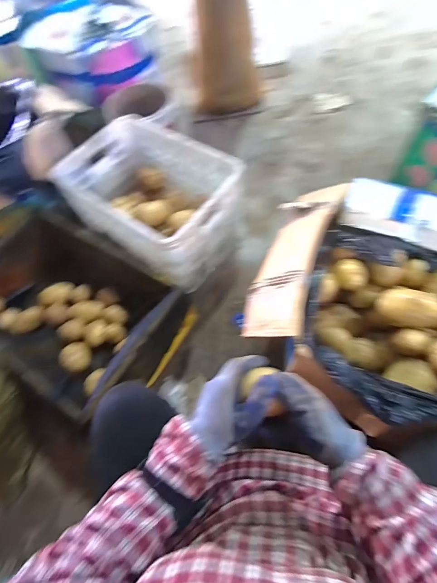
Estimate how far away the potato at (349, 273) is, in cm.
66.0
